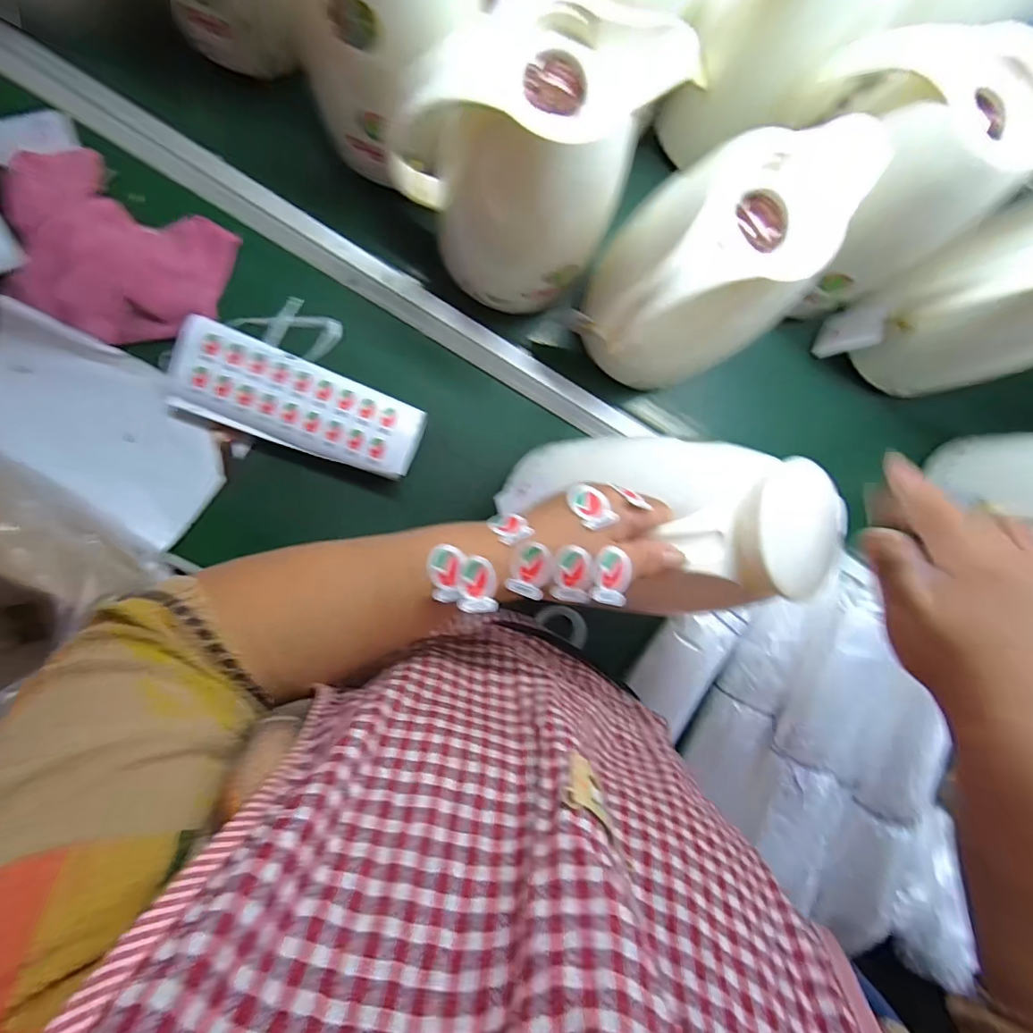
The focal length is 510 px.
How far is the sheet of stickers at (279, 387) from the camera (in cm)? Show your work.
Opposite edges: (170, 356), (419, 443)
True size ≈ 26.3 cm
Size in pixels = sqrt((419 - 170)^2 + (443 - 356)^2) = 264 px
Depth = focal length * true size / size in pixels = 510 * 26.3 / 264 = 50.8 cm
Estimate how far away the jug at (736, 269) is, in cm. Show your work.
Opposite edges: (605, 375), (865, 115)
True size ≈ 32.6 cm
Size in pixels = sqrt((865 - 605)^2 + (375 - 115)^2) = 368 px
Depth = focal length * true size / size in pixels = 510 * 32.6 / 368 = 45.2 cm
